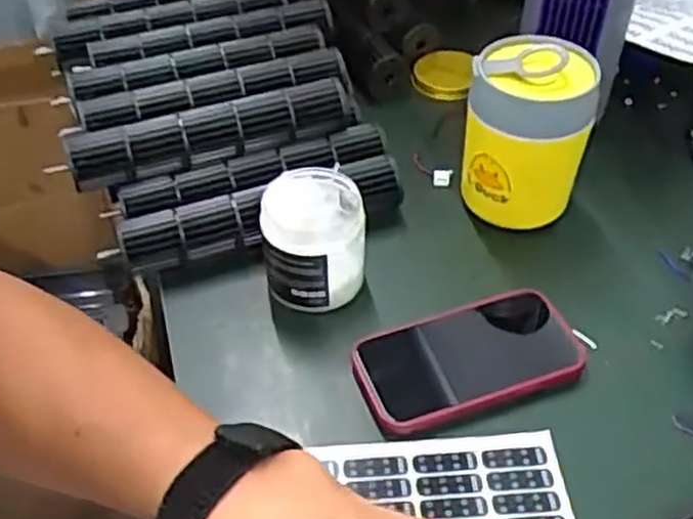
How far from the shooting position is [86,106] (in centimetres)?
65.8

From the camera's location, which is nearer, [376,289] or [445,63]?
[376,289]

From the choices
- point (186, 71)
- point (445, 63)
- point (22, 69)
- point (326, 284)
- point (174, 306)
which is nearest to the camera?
point (326, 284)

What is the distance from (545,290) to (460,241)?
0.084 metres

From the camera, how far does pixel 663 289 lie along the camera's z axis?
1.989 feet

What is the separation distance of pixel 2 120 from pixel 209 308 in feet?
2.372

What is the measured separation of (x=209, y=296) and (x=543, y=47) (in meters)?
0.323

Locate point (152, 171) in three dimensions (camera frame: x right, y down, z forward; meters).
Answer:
(-0.160, -0.072, 0.636)

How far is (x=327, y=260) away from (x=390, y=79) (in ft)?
0.998

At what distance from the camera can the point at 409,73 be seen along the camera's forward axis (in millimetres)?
824

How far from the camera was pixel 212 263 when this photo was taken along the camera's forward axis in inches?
24.72

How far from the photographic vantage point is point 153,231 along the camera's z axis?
609mm

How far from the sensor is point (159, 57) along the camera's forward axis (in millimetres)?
697

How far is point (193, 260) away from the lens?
0.621 meters

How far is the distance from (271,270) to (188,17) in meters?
0.315

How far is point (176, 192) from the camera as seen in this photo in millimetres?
637

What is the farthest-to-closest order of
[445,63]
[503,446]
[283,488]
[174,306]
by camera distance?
[445,63] > [174,306] > [503,446] > [283,488]

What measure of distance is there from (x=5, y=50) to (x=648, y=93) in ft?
3.204

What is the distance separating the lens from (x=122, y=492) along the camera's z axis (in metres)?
0.328

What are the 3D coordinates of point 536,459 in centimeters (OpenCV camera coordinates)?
(12.0, 12.6, 50.6)

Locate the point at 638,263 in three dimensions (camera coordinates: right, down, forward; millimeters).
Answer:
(230, 3, 627)

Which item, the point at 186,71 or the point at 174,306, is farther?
the point at 186,71

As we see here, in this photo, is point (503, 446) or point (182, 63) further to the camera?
point (182, 63)
